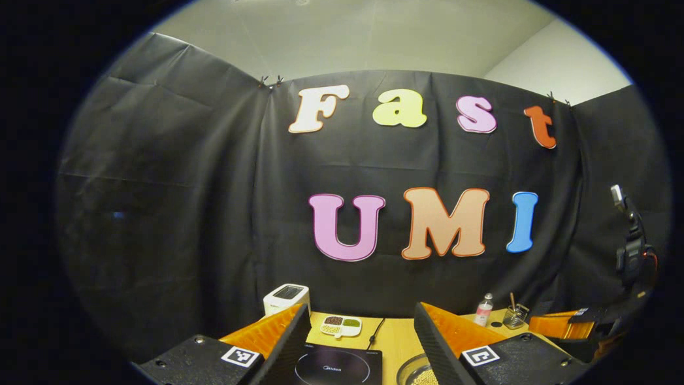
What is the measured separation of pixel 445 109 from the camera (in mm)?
692

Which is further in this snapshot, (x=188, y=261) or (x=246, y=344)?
(x=188, y=261)

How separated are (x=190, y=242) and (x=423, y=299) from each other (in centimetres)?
85.7

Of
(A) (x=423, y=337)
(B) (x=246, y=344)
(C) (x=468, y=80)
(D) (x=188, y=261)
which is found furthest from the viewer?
(C) (x=468, y=80)

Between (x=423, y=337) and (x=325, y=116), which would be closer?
(x=423, y=337)

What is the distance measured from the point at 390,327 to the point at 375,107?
3.080 feet

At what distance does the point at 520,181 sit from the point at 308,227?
86.3 centimetres

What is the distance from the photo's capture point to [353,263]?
27.71 inches

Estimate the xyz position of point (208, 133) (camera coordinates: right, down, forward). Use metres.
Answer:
(-0.491, -0.253, 0.624)

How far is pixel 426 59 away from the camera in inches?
51.53

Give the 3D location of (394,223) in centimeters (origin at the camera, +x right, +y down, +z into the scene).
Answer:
(18.1, 11.9, 69.2)

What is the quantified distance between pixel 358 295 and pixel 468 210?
536 mm

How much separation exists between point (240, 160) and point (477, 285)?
1.106m

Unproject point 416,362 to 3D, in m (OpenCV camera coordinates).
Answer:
(0.170, 0.467, 0.321)

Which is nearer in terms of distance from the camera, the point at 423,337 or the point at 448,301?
the point at 423,337

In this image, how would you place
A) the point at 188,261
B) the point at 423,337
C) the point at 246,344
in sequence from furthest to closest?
the point at 188,261, the point at 423,337, the point at 246,344

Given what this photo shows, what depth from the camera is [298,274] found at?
0.740 metres

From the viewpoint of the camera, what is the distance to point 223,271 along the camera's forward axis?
0.648m

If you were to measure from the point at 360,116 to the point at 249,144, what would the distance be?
48.4 centimetres

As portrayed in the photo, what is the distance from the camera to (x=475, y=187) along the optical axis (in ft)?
2.108

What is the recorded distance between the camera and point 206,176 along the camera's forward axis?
0.631 metres

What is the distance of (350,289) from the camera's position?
69.4 cm

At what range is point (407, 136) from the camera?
71.9 cm
